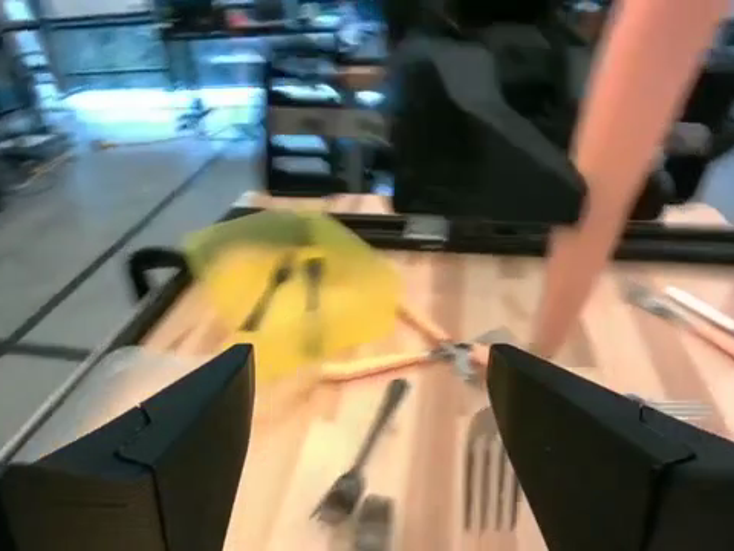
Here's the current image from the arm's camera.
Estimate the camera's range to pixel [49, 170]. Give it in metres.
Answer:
Approximately 3.45 metres.
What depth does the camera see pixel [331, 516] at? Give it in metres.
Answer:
Approximately 0.37 metres.
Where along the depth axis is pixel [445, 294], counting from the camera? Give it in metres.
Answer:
Approximately 0.62 metres.
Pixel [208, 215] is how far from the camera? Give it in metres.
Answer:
Approximately 2.73 metres.
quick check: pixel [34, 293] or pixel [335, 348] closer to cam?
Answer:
Pixel [335, 348].
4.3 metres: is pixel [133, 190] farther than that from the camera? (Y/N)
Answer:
N.
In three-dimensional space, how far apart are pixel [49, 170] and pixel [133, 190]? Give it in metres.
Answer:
Approximately 0.94 metres.
